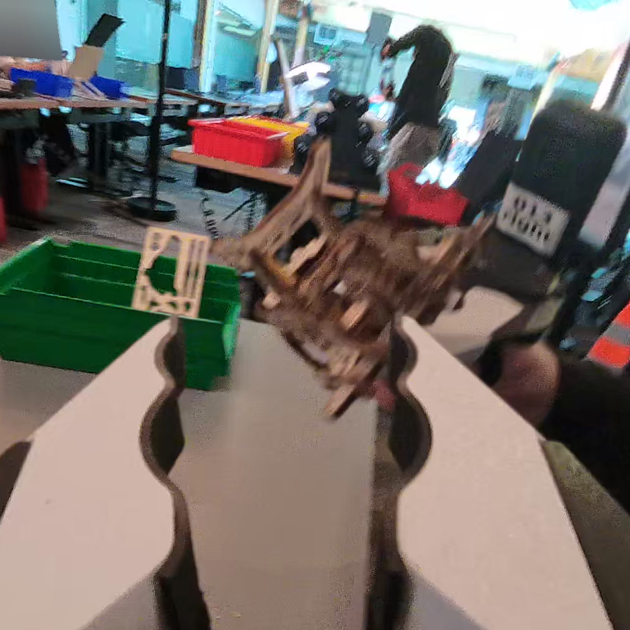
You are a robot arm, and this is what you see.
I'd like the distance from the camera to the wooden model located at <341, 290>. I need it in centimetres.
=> 18.8 centimetres from the camera.
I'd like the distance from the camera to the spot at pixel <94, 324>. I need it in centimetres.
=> 62.4 centimetres from the camera.
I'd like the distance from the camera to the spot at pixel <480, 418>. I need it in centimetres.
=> 9.6 centimetres from the camera.
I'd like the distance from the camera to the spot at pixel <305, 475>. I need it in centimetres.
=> 56.0 centimetres from the camera.
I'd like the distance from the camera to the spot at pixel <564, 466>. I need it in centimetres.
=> 8.6 centimetres from the camera.
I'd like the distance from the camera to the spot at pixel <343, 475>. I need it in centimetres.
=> 57.3 centimetres from the camera.
